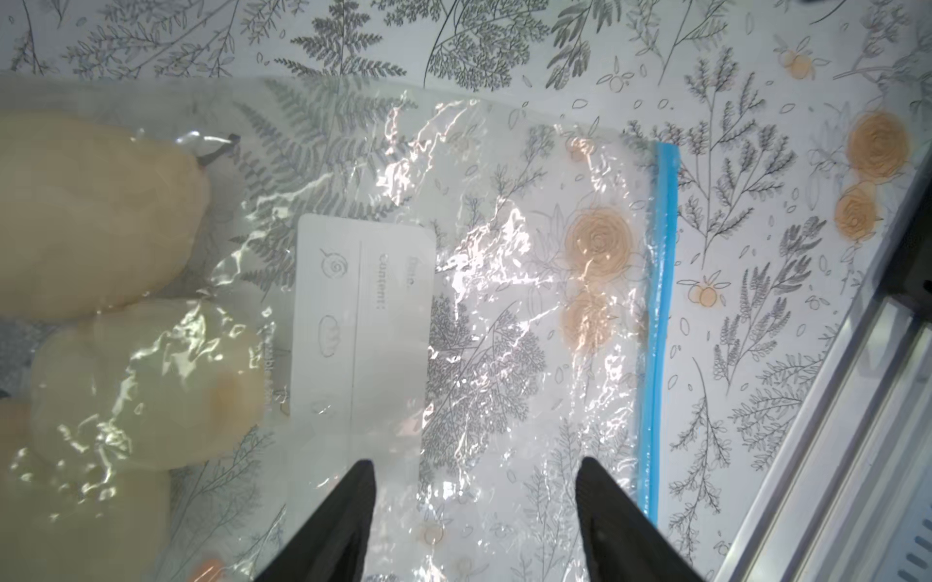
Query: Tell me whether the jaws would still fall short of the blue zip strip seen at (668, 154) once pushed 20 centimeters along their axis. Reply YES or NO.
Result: NO
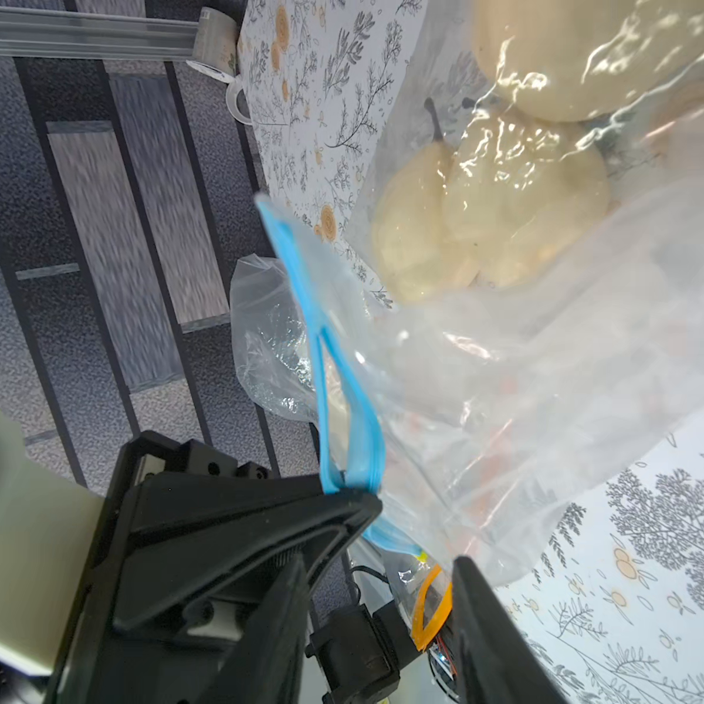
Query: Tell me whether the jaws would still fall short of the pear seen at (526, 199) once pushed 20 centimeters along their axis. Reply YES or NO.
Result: NO
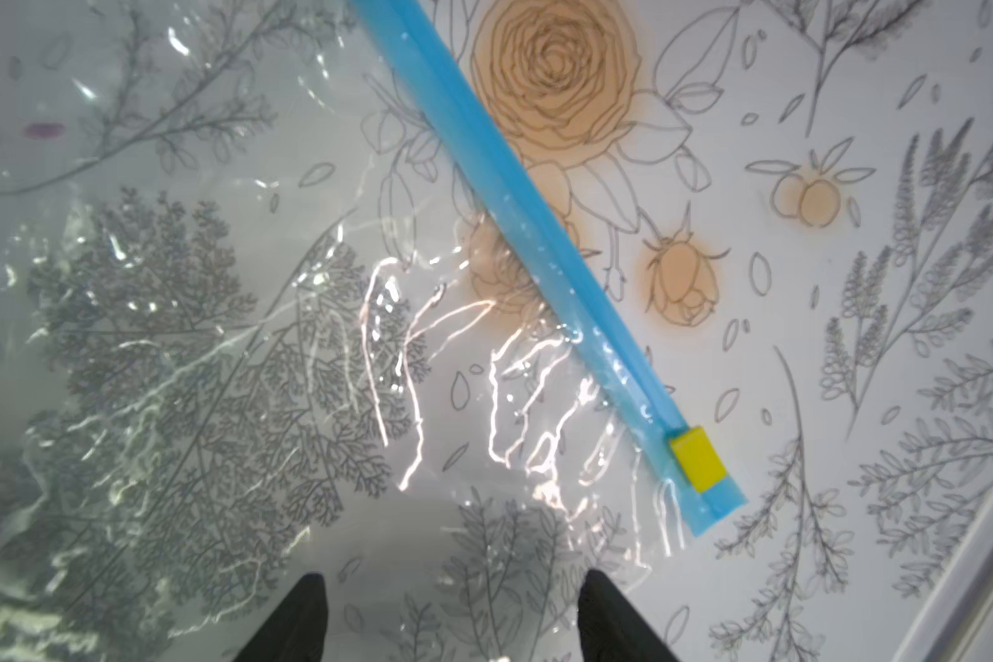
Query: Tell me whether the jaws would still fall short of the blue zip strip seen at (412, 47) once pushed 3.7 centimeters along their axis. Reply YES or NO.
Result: YES
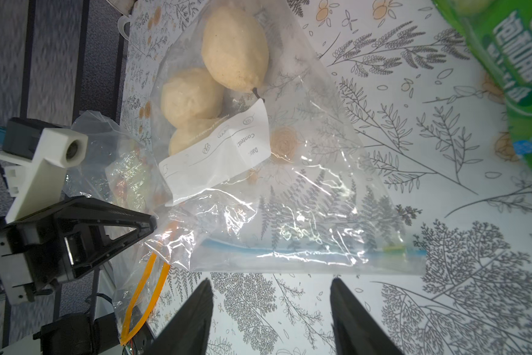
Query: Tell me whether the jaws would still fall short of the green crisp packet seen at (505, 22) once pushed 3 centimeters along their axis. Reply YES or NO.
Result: YES
